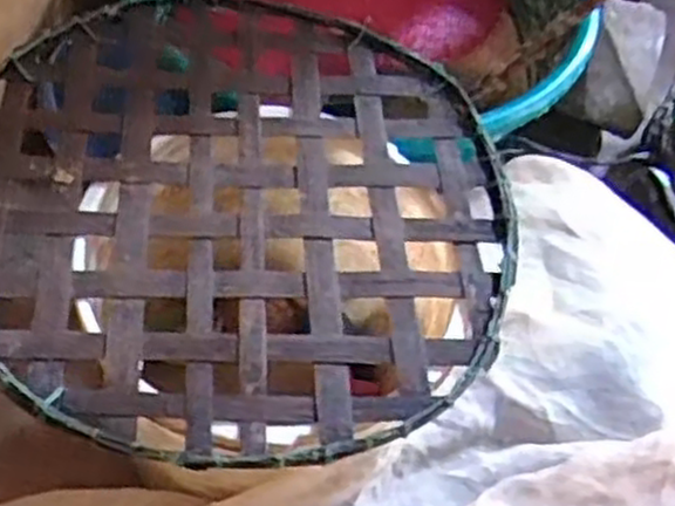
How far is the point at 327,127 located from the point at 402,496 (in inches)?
9.71

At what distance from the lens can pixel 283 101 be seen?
614 millimetres

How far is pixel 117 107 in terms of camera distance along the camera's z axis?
22.95 inches

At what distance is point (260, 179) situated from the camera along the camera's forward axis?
0.563 m

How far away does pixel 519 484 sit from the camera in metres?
0.558

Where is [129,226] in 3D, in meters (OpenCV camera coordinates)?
(-0.128, -0.016, 0.529)

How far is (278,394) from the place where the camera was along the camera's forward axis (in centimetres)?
48.0

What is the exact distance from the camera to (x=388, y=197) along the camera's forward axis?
1.867 feet

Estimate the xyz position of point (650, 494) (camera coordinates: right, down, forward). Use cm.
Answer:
(17.8, 13.9, 54.7)

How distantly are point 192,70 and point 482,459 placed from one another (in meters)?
0.326

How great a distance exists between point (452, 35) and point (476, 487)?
0.481 m

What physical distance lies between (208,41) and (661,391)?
0.391m

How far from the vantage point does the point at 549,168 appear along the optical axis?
0.767 metres

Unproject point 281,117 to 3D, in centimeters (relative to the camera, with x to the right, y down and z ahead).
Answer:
(-3.9, -9.2, 59.8)

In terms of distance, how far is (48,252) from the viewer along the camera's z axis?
20.09 inches

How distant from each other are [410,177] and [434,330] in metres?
0.101

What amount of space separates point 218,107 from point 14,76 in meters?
0.141

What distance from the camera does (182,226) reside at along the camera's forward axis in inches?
21.07
